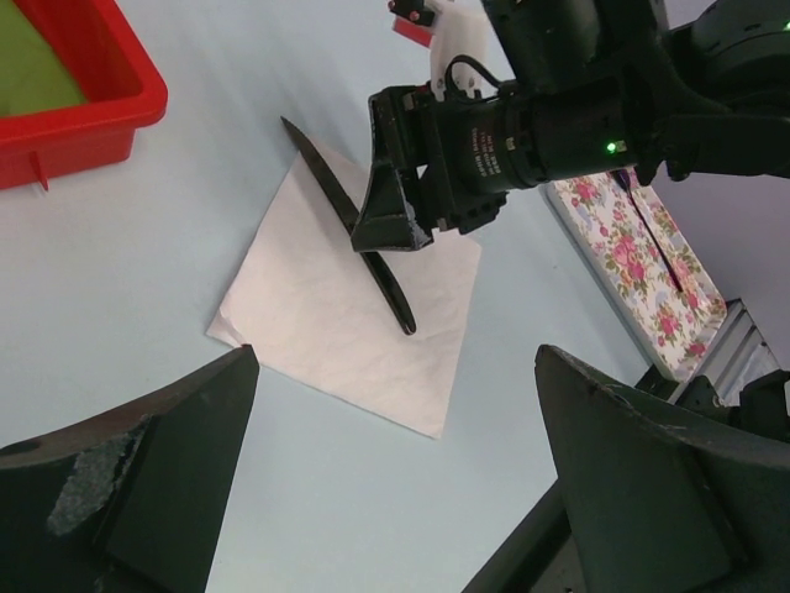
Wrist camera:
Q1. you're the gripper. is the black knife seen at (341, 203) less than 10 cm from your fingertips?
A: Yes B: No
A1. B

Q2. how far is the hand from the white paper napkin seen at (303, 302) at the finger tips
A: 74.1 cm B: 131.8 cm C: 41.7 cm D: 23.4 cm
A2. D

